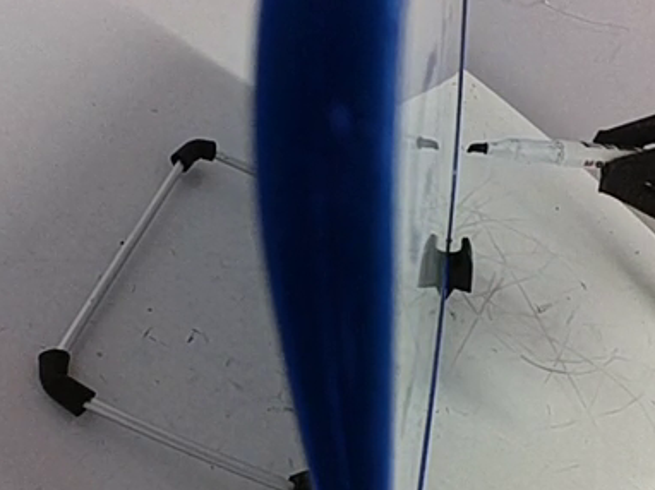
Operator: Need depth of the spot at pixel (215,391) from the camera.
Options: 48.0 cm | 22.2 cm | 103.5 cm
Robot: 22.2 cm
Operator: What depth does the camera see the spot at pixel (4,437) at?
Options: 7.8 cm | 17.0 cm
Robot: 17.0 cm
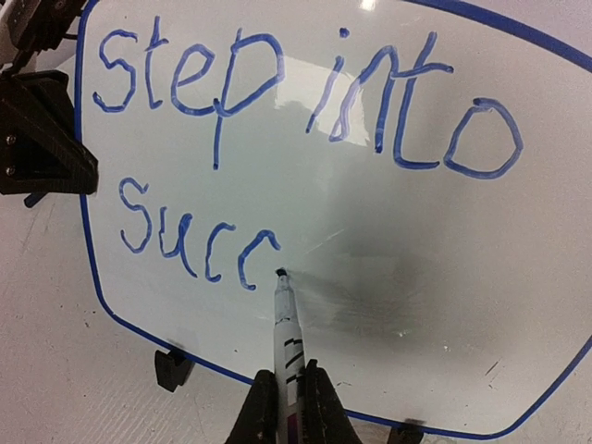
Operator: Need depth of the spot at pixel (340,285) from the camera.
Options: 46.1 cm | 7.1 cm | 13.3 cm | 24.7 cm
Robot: 13.3 cm
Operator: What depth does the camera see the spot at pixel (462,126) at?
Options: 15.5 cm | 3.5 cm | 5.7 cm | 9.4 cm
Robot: 9.4 cm
